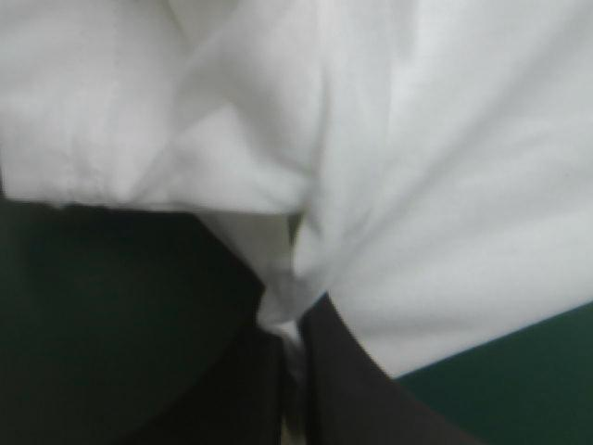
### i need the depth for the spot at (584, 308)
12.5 centimetres

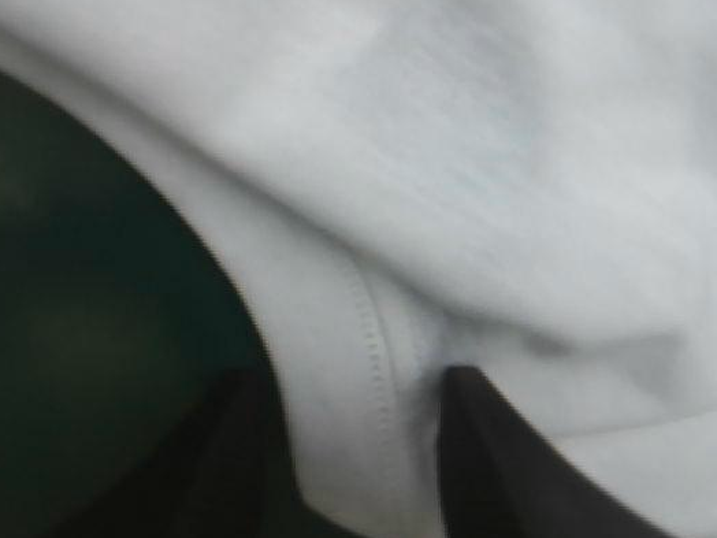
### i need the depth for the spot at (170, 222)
10.2 centimetres

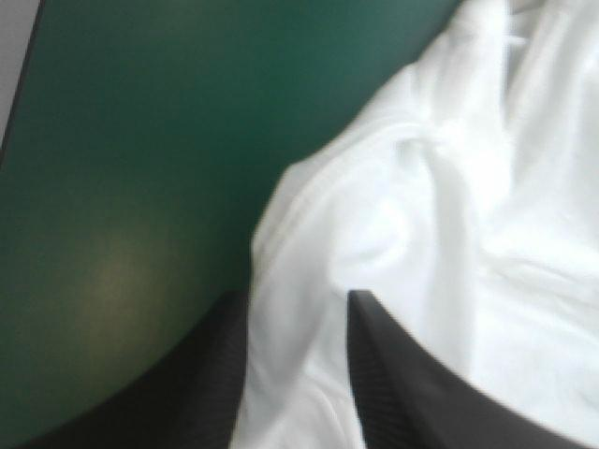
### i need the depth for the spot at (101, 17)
21.9 centimetres

